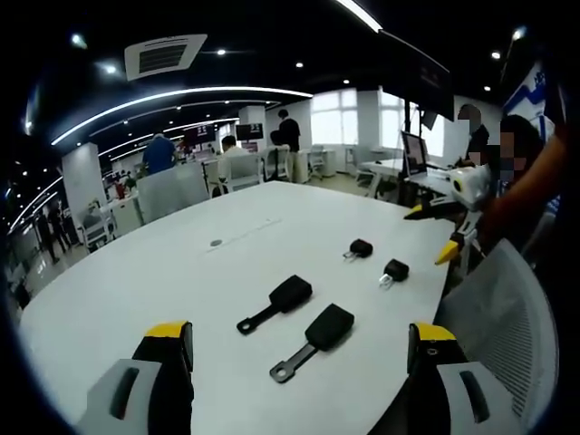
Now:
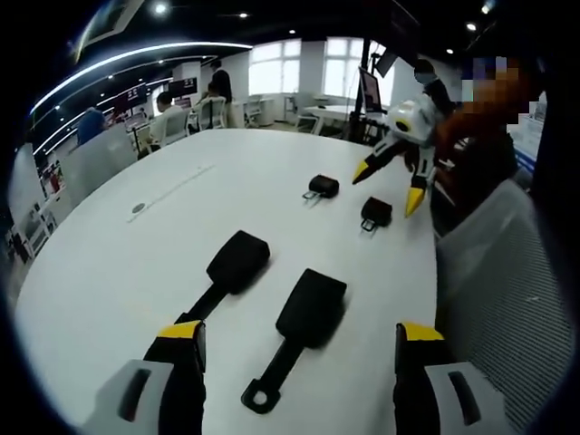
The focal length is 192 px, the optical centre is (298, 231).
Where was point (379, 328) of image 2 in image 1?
[372, 349]
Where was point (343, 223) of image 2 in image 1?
[369, 277]
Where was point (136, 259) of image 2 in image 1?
[214, 280]
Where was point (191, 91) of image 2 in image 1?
[257, 137]
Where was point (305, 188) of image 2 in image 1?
[347, 248]
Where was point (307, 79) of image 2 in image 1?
[365, 130]
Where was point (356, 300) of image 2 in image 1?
[362, 329]
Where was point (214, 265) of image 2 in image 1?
[274, 293]
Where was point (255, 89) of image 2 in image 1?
[317, 138]
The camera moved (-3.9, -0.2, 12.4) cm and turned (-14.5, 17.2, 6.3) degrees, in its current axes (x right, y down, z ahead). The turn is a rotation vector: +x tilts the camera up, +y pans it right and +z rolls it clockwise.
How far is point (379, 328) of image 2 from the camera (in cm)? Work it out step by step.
Same point in image 1: (372, 349)
Lens distortion: too large to triangulate
Estimated depth ≈ 17.5 cm
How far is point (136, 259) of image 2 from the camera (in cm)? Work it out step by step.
Same point in image 1: (214, 280)
Lens distortion: too large to triangulate
Estimated depth ≈ 22.6 cm
